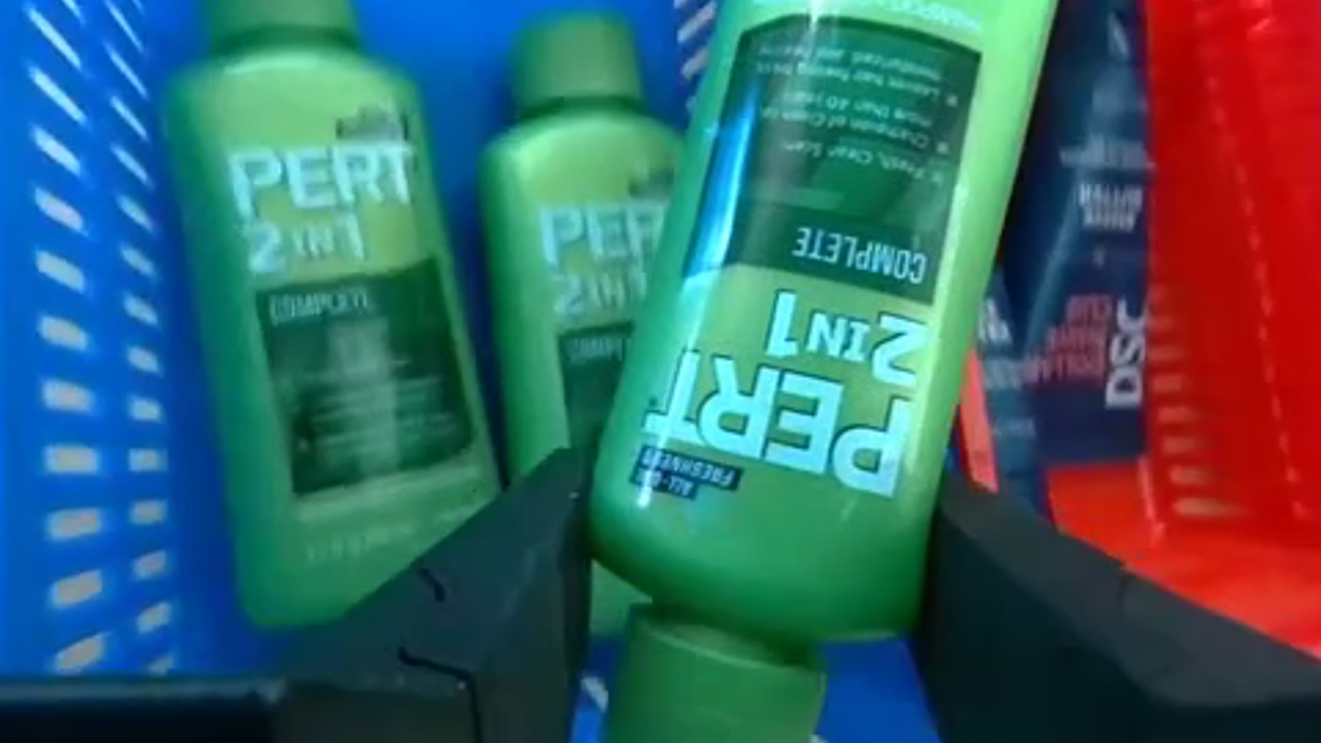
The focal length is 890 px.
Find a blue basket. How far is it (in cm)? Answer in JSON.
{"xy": [48, 243], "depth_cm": 9.4}
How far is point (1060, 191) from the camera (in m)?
0.18
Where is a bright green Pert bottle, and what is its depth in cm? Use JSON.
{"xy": [832, 301], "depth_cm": 8.7}
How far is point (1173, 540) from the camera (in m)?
0.20
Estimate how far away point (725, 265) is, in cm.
9.0
